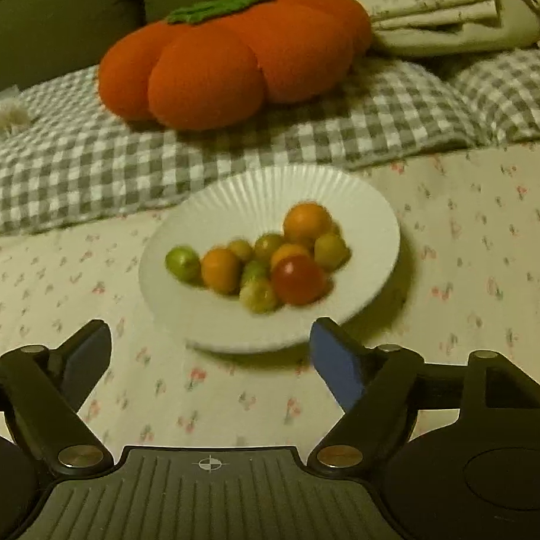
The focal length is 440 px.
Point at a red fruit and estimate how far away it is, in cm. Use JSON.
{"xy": [298, 280], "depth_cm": 30.3}
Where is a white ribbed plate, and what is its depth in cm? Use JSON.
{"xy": [248, 205], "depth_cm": 41.9}
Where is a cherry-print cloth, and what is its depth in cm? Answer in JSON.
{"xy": [524, 259], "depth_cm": 29.4}
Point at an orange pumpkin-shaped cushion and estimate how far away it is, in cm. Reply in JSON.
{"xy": [205, 67], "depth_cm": 44.0}
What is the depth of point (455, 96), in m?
0.472
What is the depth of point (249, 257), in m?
0.365
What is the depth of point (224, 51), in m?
0.442
